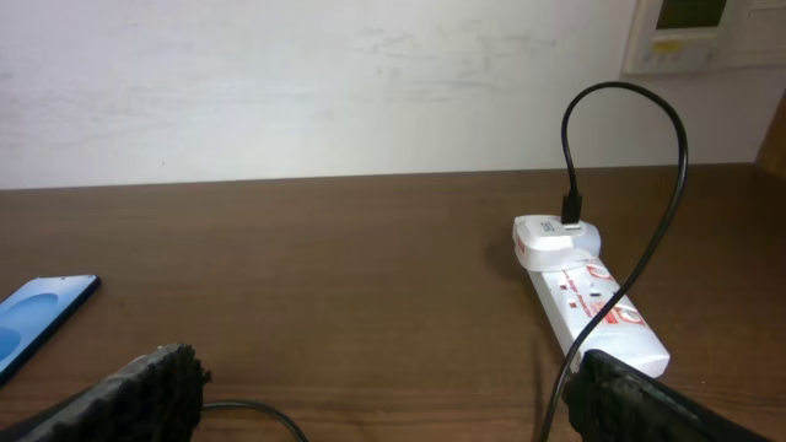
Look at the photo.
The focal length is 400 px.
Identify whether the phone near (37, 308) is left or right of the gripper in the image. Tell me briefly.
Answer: Left, judging by the image.
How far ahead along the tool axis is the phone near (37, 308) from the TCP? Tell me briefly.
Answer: 22.5 centimeters.
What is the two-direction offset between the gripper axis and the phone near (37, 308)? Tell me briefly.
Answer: Shift 32.9 centimeters left and 15.6 centimeters down.
